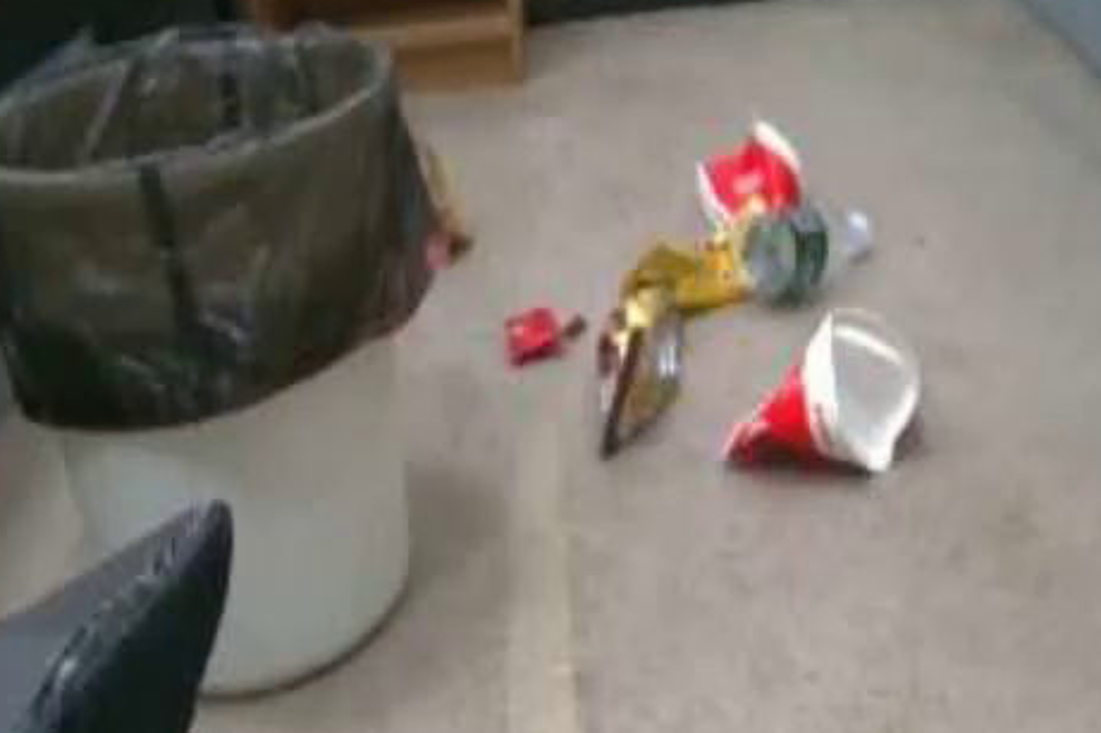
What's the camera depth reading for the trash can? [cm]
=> 58.6
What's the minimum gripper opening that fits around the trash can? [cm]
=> 22.4
